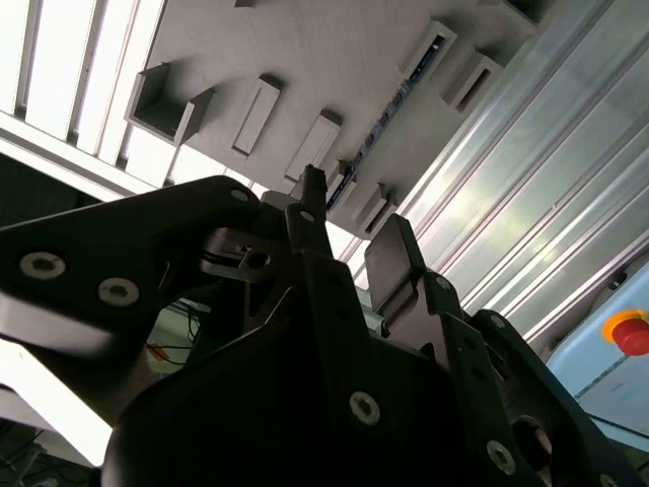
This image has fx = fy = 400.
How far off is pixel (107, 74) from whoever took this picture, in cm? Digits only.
28.4
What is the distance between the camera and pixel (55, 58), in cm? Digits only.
28.0
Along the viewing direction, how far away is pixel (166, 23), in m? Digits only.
0.259
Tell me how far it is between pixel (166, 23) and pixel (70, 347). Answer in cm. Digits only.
25.9
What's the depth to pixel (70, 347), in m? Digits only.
0.063
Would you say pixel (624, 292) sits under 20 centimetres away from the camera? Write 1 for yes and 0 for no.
0
